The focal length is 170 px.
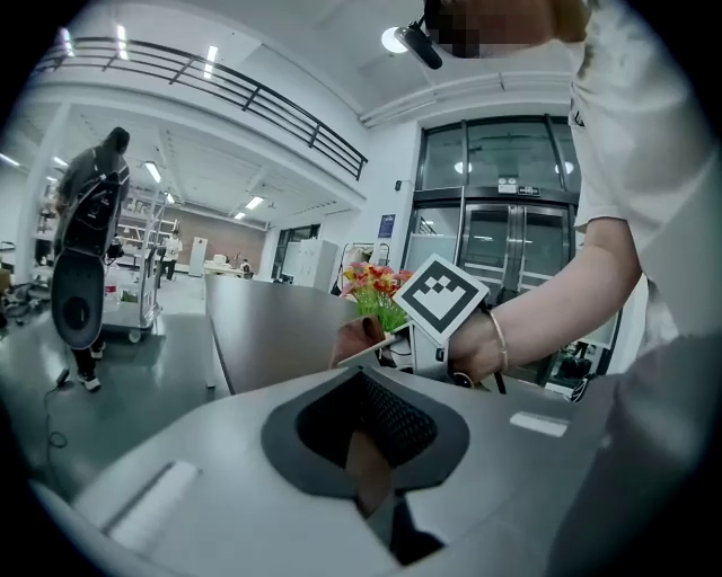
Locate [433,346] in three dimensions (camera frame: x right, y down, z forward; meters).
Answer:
(0.062, 0.052, 0.133)

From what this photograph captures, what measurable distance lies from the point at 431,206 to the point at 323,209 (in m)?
2.811

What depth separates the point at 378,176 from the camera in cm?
338.4

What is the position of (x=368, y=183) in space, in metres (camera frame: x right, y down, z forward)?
(0.182, -2.347, 3.558)

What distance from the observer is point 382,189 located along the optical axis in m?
3.271

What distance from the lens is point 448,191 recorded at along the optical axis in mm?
2633

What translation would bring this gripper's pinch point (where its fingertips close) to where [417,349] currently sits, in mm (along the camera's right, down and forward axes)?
(42, 3, 29)

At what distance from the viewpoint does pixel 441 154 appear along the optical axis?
9.498ft

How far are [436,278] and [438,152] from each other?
4328mm

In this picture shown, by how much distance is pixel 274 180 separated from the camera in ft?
10.565

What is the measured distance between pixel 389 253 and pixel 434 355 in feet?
9.871

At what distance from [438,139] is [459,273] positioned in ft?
15.240

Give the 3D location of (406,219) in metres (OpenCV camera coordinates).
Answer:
(0.874, -1.251, 3.038)

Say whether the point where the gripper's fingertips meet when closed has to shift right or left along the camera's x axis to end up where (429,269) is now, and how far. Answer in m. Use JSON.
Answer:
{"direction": "right", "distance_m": 0.058}

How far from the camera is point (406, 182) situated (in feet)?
9.598

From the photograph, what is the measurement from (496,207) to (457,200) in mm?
686

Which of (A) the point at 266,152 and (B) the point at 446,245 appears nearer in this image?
(A) the point at 266,152

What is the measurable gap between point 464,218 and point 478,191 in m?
0.546

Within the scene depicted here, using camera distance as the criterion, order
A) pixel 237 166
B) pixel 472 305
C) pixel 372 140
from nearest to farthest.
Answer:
pixel 472 305
pixel 237 166
pixel 372 140

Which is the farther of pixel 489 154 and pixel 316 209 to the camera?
pixel 316 209

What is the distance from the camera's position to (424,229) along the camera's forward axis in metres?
3.052

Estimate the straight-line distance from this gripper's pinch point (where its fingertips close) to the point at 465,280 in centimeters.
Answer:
10.7

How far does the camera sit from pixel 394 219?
3.030m

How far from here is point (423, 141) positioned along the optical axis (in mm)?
3070

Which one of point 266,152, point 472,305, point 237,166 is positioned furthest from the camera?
point 237,166

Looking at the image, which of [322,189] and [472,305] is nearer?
[472,305]
